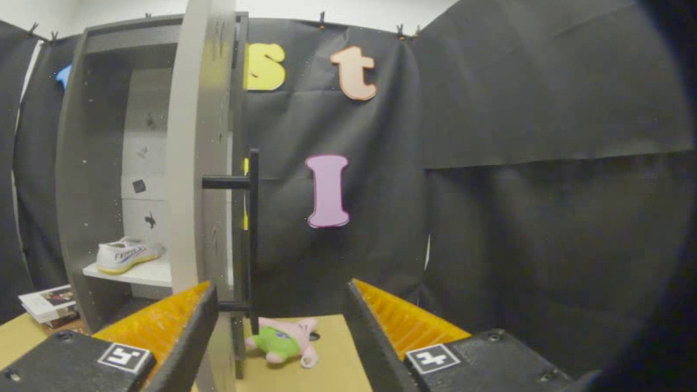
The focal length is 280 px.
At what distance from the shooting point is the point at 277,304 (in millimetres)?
1068

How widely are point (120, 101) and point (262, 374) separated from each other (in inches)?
37.48

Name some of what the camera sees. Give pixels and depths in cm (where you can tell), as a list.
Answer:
- grey shoe cabinet (95, 147): 44.3 cm
- white shoe (129, 255): 46.4 cm
- black bar handle (251, 234)

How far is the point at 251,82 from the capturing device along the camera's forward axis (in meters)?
0.94

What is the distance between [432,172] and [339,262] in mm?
559

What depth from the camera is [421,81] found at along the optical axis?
3.550 ft

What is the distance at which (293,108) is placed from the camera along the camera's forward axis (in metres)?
1.01

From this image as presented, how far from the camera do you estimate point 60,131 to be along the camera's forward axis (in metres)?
0.30

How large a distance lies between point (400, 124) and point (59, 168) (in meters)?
1.14

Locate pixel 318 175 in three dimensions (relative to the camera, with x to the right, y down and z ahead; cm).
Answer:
(-11.4, -9.0, 105.5)

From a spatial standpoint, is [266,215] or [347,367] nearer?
[347,367]

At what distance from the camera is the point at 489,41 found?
0.67m

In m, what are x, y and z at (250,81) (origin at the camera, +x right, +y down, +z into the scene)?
(-0.358, -0.507, 0.942)

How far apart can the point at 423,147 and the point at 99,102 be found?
1.14 metres

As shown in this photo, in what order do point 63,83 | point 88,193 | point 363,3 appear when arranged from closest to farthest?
1. point 88,193
2. point 63,83
3. point 363,3

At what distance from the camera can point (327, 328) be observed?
34.89 inches

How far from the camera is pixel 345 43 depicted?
40.70 inches

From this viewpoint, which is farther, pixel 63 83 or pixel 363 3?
pixel 363 3
